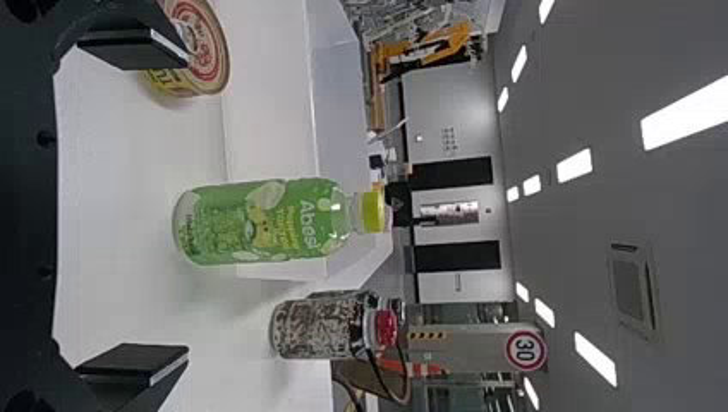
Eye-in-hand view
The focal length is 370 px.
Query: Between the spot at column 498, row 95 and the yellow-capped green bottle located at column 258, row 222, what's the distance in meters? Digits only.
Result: 10.15
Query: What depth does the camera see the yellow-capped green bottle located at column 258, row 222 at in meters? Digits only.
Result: 0.27
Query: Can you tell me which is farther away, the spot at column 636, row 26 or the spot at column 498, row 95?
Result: spot at column 498, row 95
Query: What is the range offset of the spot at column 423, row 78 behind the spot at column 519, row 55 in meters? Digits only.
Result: 2.84
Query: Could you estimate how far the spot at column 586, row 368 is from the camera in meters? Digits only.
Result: 4.96
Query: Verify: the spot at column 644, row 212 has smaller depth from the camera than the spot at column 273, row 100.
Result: No
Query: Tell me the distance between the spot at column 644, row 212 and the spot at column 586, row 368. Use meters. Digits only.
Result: 2.72
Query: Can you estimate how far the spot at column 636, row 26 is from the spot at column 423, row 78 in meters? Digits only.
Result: 6.93
